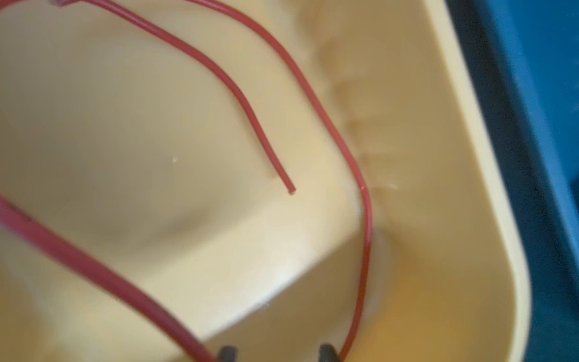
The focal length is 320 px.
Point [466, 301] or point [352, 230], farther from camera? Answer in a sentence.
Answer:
Seen from the camera, of point [466, 301] and point [352, 230] the further one is point [352, 230].
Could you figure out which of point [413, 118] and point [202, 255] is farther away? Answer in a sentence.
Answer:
Ranking point [413, 118] and point [202, 255] by depth, the farther comes out as point [202, 255].
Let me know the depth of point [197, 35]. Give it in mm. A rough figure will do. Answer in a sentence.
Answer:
Point [197, 35] sits 120 mm from the camera.
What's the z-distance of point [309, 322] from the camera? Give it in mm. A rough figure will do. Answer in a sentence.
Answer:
Point [309, 322] lies at roughly 148 mm from the camera.
